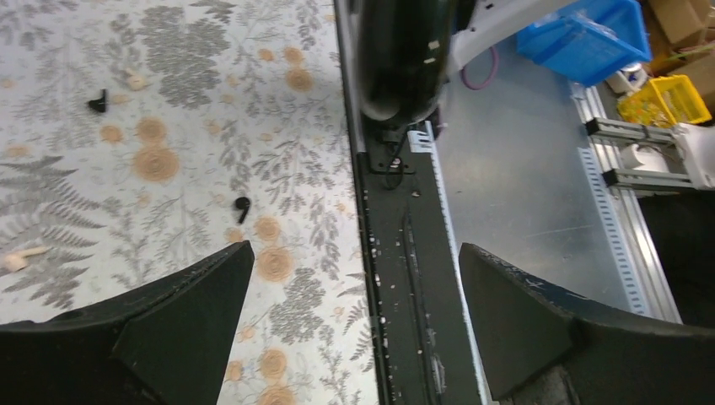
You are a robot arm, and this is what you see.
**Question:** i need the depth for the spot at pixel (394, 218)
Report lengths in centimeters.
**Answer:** 48.9

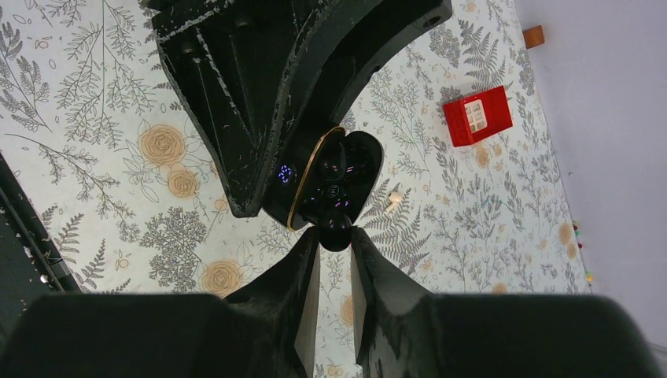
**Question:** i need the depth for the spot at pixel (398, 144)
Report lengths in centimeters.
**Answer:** 45.4

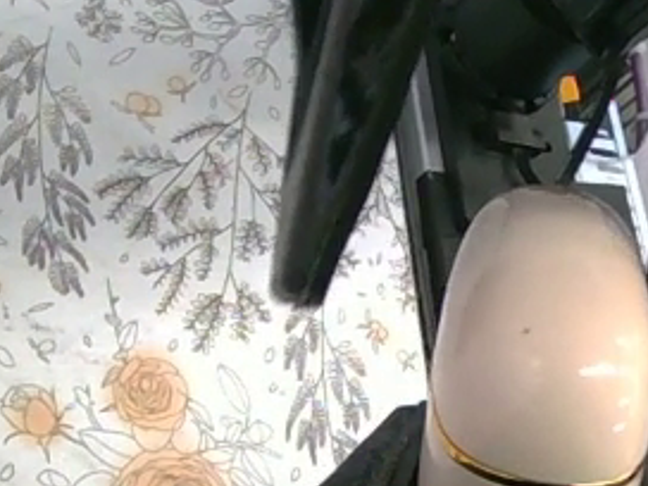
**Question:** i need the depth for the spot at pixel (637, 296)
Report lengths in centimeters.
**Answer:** 10.1

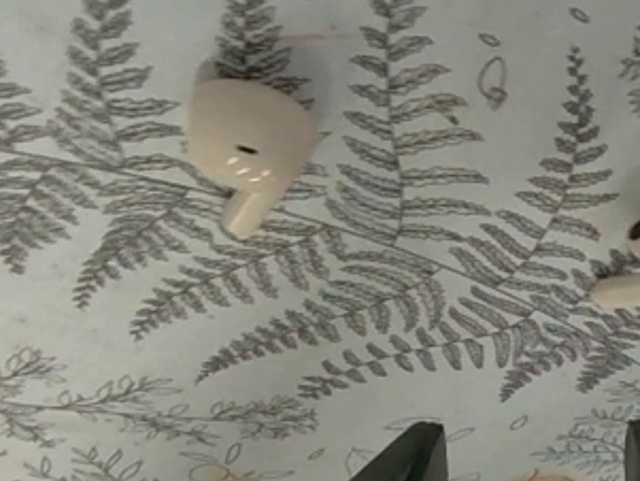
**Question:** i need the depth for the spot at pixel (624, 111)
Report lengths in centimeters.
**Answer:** 14.5

